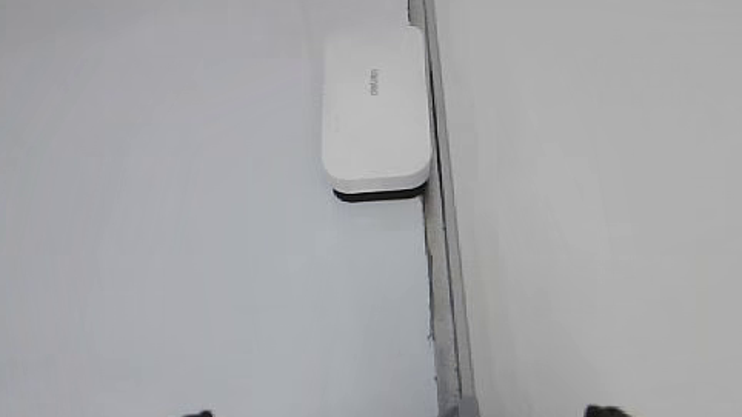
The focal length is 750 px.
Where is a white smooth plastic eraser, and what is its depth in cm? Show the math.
Position in the image: (374, 97)
Edge pixels: (324, 117), (428, 109)
Size in pixels = sqrt((428 - 324)^2 + (117 - 109)^2) = 104 px
True size ≈ 6.4 cm
Distance = focal length * true size / size in pixels = 750 * 6.4 / 104 = 46.2 cm
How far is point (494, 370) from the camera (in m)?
0.370
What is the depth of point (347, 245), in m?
0.411
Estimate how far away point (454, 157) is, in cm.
45.3
